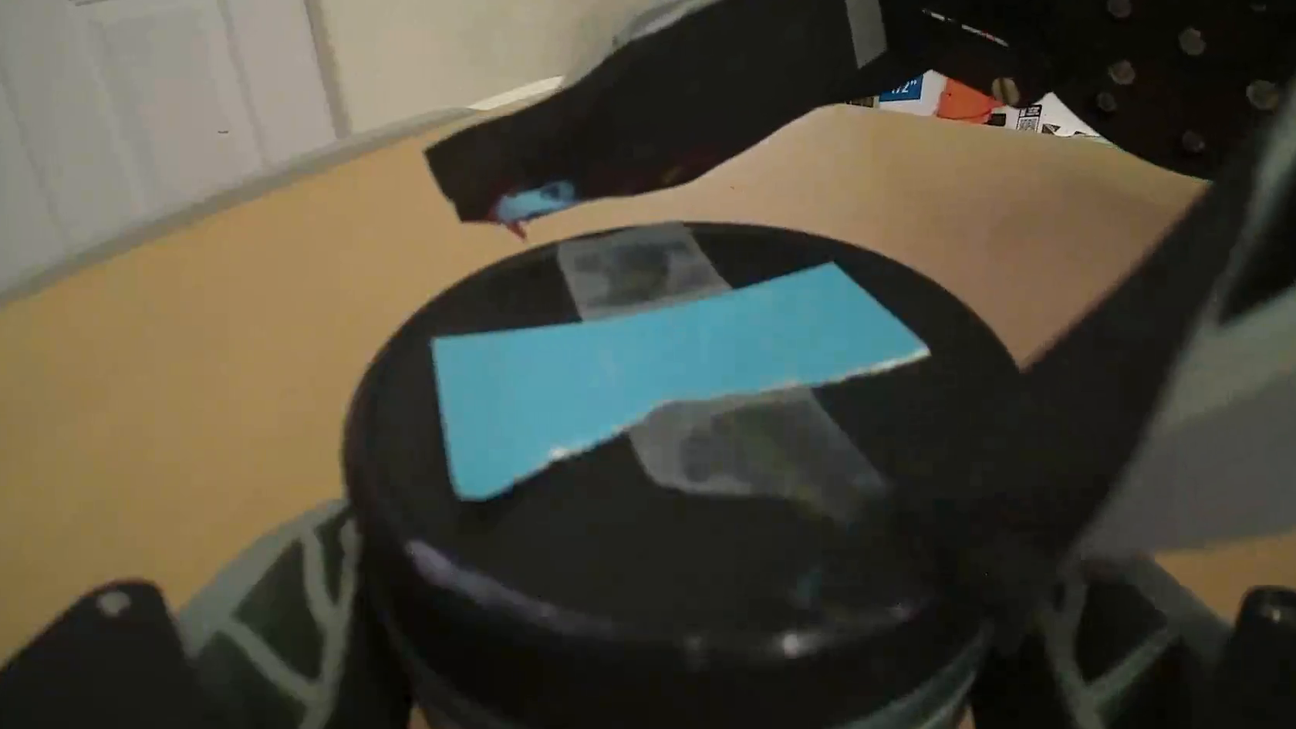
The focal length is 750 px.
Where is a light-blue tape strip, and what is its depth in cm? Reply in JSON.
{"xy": [528, 397], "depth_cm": 7.1}
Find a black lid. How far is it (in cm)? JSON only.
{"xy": [611, 609], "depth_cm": 5.2}
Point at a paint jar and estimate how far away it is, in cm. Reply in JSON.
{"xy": [693, 690], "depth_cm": 5.1}
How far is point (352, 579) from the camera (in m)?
0.079
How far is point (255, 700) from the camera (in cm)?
6.3
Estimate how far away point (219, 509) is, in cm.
16.1
